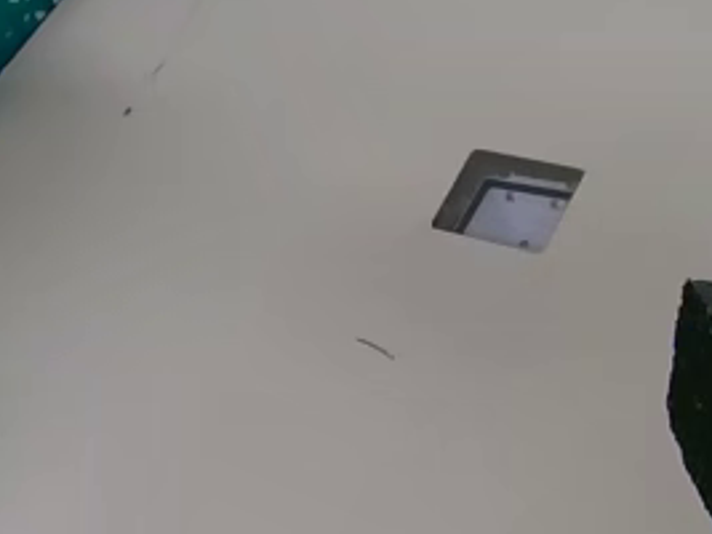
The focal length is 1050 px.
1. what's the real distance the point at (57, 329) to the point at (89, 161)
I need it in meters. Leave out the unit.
0.122
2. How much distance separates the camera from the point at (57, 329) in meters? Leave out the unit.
0.570
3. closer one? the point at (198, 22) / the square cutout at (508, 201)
square cutout at (508, 201)
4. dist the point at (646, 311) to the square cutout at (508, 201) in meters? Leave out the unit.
0.095
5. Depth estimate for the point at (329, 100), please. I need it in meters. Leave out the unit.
0.599
